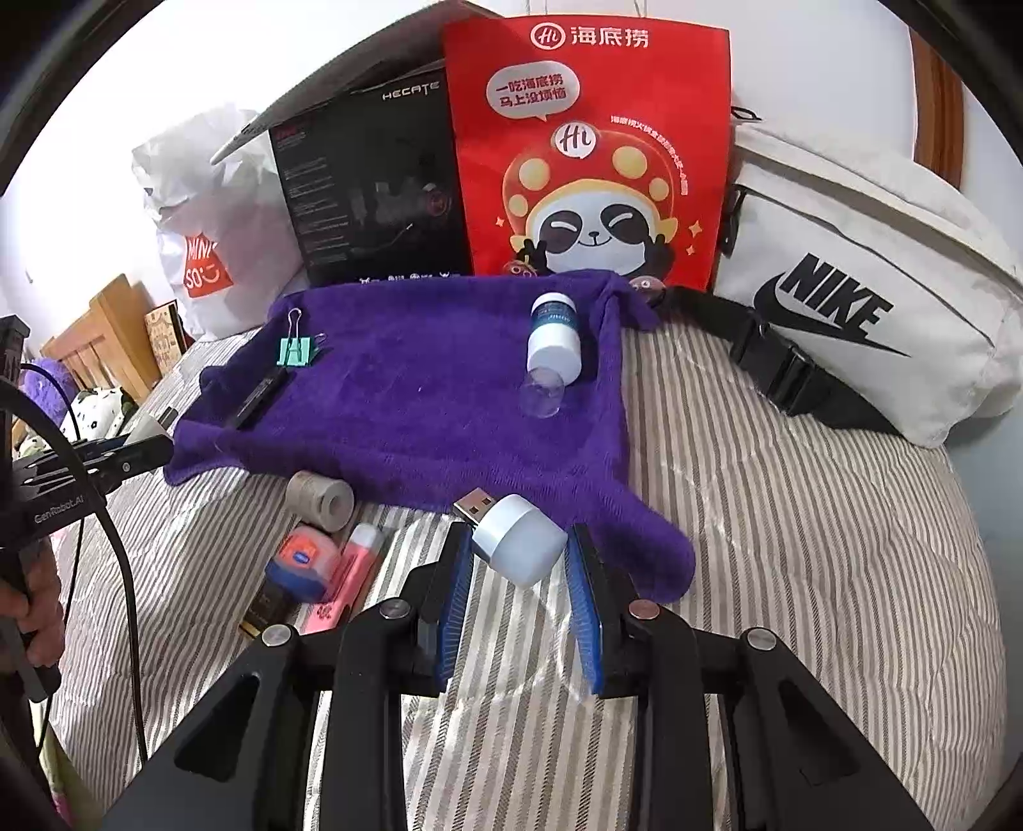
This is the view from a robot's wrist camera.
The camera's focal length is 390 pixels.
The span of the small white USB light at (x=516, y=541) from edge to edge is 22 mm.
From where the picture was taken, the small white USB light at (x=516, y=541) is about 108 mm away.
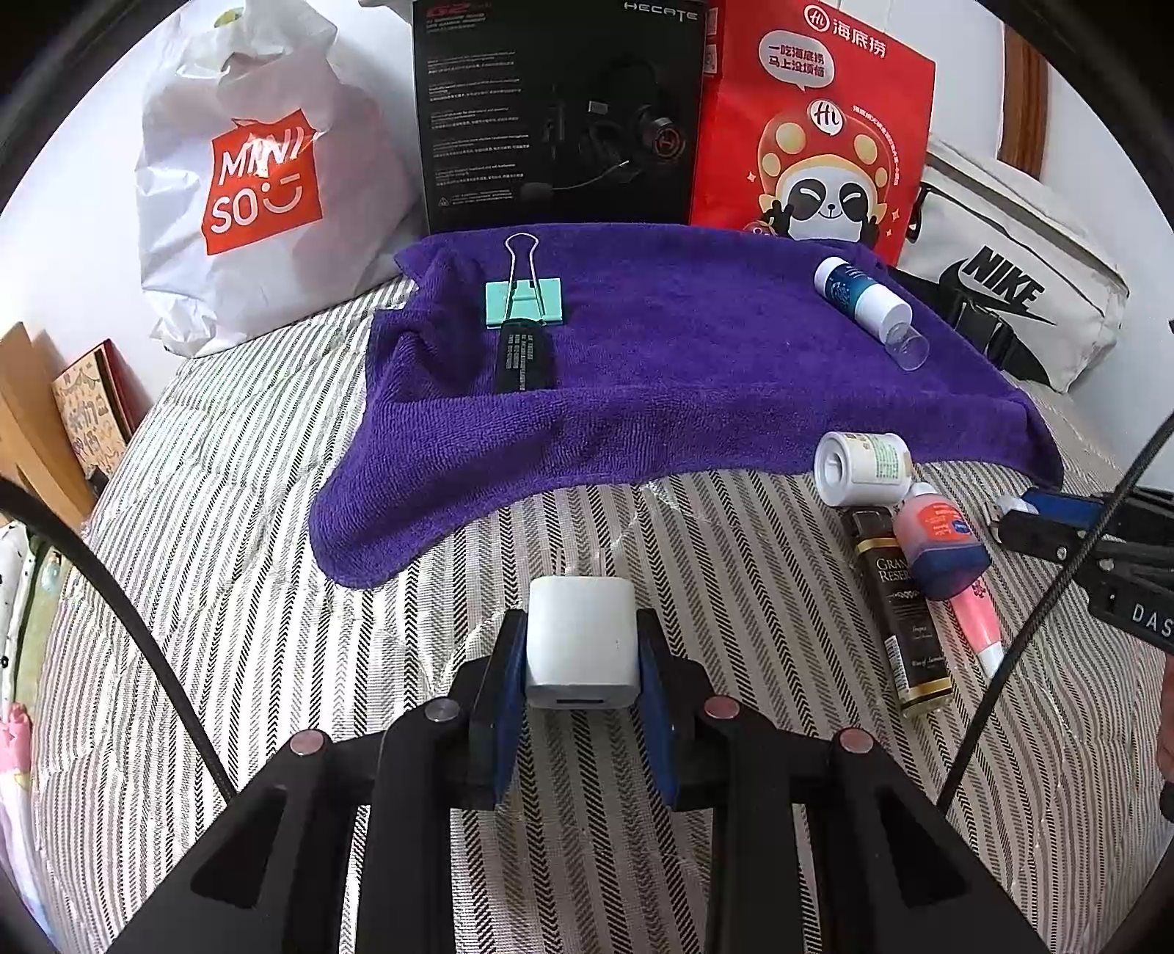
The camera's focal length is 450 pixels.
The span of the white charger at (x=580, y=630) from edge to edge is 26 mm.
From where the picture was taken, the purple towel at (x=698, y=349) is about 216 mm away.
